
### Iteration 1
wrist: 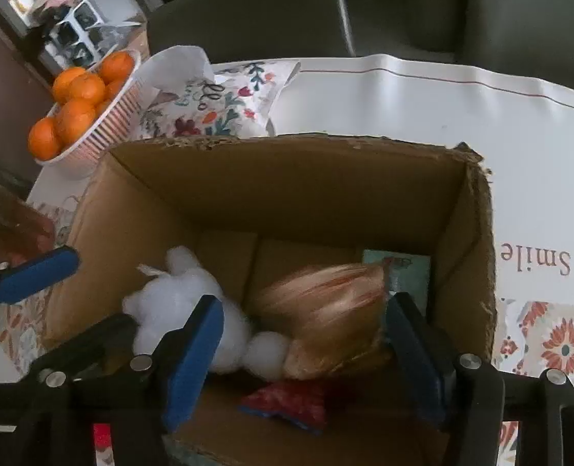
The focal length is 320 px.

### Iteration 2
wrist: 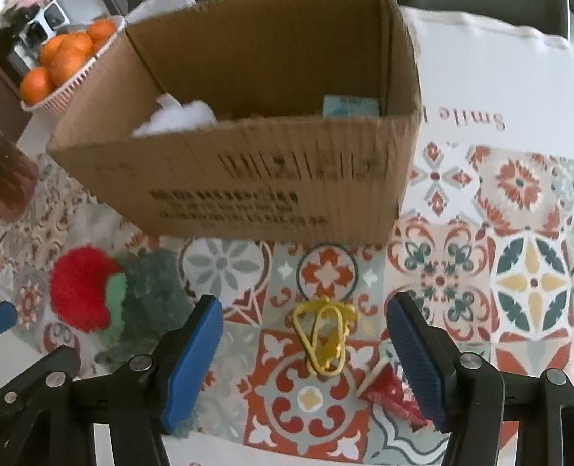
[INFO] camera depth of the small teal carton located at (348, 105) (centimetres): 26.2
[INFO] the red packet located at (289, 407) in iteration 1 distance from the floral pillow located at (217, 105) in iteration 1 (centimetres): 29.7

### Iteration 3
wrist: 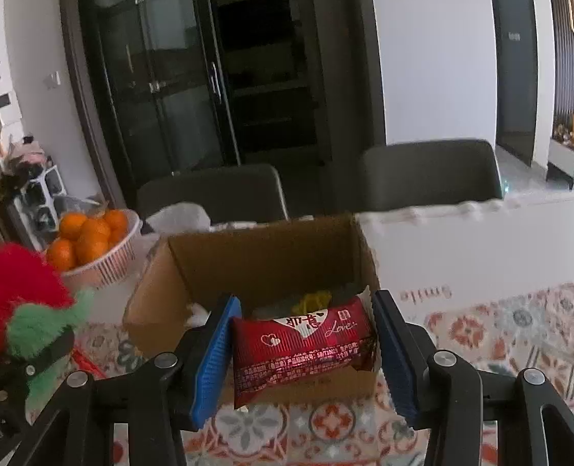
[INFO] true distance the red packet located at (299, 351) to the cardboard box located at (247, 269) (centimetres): 30.3
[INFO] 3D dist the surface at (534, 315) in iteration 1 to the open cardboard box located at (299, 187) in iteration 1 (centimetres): 22.9
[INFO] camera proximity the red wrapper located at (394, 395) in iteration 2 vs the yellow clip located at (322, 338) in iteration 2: red wrapper
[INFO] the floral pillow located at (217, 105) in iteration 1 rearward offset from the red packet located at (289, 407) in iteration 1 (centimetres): 15.8
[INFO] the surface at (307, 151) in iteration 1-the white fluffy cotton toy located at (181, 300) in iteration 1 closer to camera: surface at (307, 151) in iteration 1
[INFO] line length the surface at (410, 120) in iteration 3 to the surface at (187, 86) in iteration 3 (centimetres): 109.3
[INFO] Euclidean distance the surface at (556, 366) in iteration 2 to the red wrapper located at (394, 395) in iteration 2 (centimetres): 15.0
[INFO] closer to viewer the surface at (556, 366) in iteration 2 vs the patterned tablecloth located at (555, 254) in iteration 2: surface at (556, 366) in iteration 2
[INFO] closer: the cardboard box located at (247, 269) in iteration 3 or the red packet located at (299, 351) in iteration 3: red packet
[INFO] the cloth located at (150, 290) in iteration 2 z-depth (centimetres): 24.0
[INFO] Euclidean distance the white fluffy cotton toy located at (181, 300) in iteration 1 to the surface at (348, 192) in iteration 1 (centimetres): 11.9
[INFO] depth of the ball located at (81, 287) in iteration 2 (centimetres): 22.0
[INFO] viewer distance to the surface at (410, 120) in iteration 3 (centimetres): 129.8
